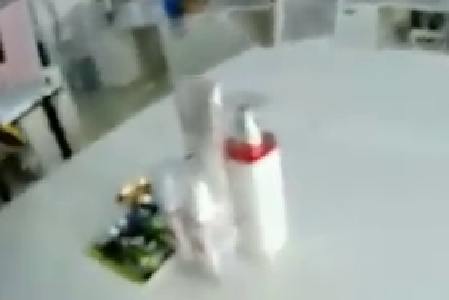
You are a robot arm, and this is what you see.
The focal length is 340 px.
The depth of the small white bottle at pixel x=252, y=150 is 27.9 centimeters.
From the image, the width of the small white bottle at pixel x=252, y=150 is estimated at 4.7 centimeters.
